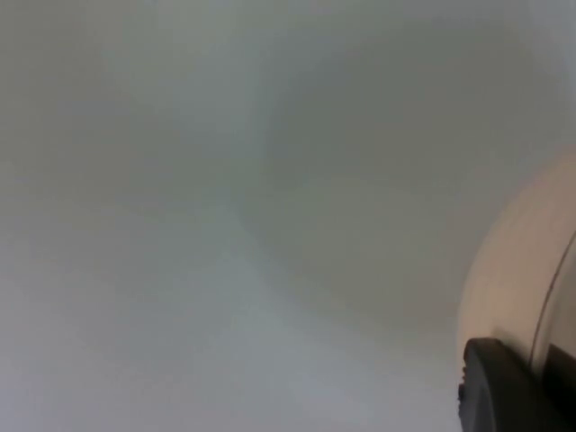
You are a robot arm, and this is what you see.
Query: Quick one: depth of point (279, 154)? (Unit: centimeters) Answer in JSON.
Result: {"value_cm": 20}
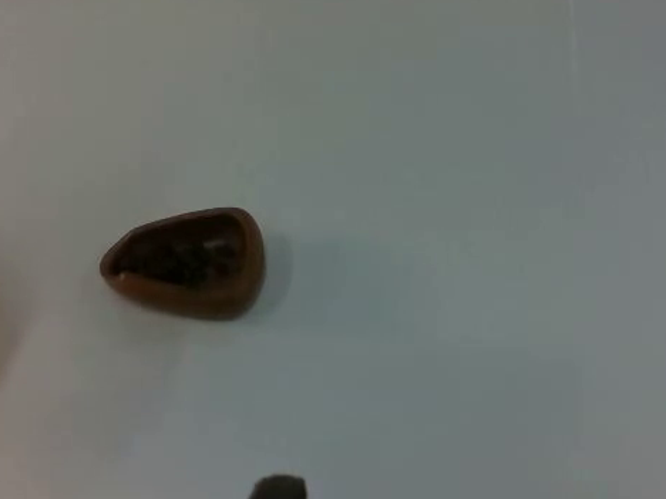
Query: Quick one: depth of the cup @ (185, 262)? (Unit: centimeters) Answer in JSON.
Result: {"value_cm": 51}
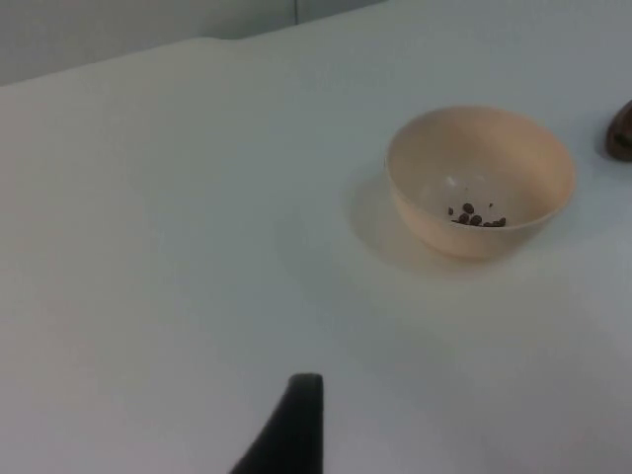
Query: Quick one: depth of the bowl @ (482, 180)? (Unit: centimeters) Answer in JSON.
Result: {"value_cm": 55}
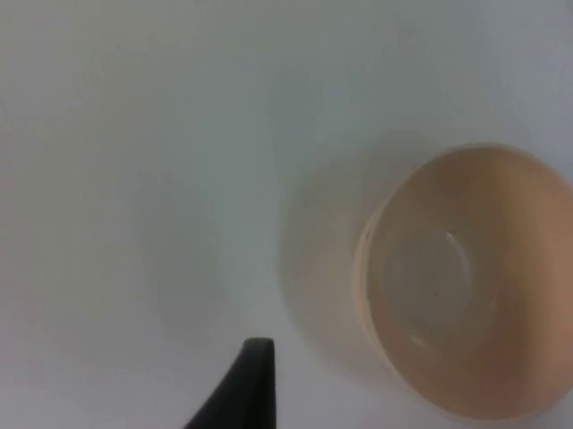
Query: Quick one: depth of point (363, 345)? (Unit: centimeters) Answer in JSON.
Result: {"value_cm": 33}
